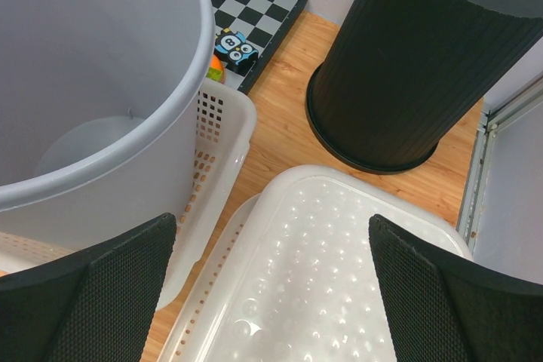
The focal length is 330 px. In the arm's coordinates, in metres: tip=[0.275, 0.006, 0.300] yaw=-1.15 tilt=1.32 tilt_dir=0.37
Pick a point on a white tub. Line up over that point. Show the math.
White tub: pixel (75, 62)
Spot straight below the gripper: (246, 272)
Offset right in the image ≈ -0.200 m
Offset up in the image ≈ 0.222 m
Image right, in the arm's axes = (cos(yaw), sin(yaw)) = (cos(-1.15), sin(-1.15)) = (0.408, -0.913)
Image up, in the arm's axes = (-sin(yaw), cos(yaw)) = (0.913, 0.408)
Move = offset right × image right + offset up × image up = -0.200 × (0.408, -0.913) + 0.222 × (0.913, 0.408) = (0.121, 0.273) m
Target = tip + move = (0.275, 0.006) + (0.121, 0.273) = (0.396, 0.279) m
Length of the move = √(0.121² + 0.273²) = 0.299 m
Lined up before the move (within 0.02 m)? 0.299 ≥ 0.02, so no
